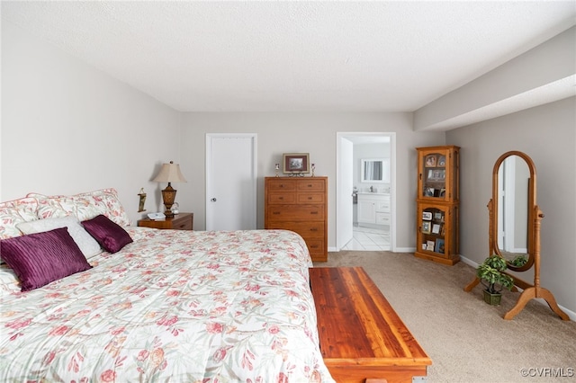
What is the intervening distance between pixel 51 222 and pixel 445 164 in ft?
15.3

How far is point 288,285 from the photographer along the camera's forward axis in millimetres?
1387

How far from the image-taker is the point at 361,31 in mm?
2012

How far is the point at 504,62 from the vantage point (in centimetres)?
253

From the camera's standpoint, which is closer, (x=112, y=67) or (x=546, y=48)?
(x=546, y=48)

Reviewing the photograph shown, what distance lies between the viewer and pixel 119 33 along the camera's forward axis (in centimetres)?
206

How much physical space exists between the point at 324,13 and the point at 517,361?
2804mm

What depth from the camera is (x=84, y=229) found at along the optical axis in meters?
1.97

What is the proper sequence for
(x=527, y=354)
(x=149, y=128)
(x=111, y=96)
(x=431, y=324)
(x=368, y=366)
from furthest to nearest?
(x=149, y=128) → (x=111, y=96) → (x=431, y=324) → (x=527, y=354) → (x=368, y=366)

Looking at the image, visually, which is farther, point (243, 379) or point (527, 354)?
point (527, 354)

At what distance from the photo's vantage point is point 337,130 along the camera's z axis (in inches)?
180

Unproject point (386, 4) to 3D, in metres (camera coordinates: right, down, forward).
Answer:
(0.64, -1.21, 1.70)

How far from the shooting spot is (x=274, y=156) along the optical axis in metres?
4.59

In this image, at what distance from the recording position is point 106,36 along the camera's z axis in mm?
2111

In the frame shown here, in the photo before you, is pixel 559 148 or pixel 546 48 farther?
pixel 559 148

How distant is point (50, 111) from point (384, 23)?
2759 mm

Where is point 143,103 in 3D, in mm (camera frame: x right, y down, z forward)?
(-1934, -1175, 3520)

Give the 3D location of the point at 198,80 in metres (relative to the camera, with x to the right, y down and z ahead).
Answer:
(-1.04, -1.30, 3.07)

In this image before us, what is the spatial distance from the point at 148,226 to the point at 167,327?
270 centimetres

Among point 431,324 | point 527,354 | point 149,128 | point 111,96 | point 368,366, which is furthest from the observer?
point 149,128

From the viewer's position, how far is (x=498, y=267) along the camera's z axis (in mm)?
2736

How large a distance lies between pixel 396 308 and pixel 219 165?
3.48 meters

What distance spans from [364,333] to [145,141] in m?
3.49
